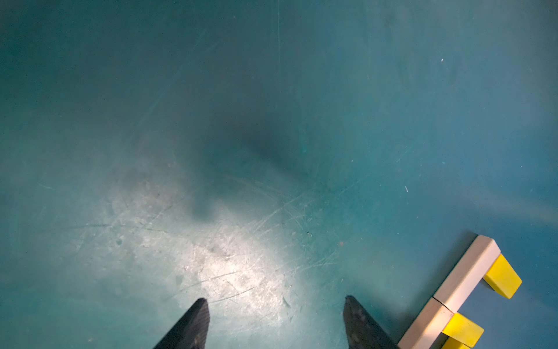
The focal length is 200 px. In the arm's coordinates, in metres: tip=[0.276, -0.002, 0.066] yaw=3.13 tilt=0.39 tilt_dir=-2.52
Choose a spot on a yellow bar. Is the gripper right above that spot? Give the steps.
Yellow bar: at (502, 279)
Where the gripper would land: (255, 233)
Error right in the picture ≈ 0.304 m
Error up in the picture ≈ -0.103 m
Picture right, in the arm's axes = (cos(yaw), sin(yaw)) = (cos(3.13), sin(3.13)) = (-1.000, 0.012)
Picture up, in the arm's axes = (-sin(yaw), cos(yaw)) = (-0.012, -1.000)
Move = error right × picture right + error up × picture up = 0.304 × (-1.000, 0.012) + (-0.103) × (-0.012, -1.000) = (-0.303, 0.107) m
New position = tip + move = (0.276, -0.002) + (-0.303, 0.107) = (-0.027, 0.105) m
Distance to move = √((-0.303)² + 0.107²) = 0.321 m
Lined up (within 0.02 m)? 0.321 ≥ 0.02, so no
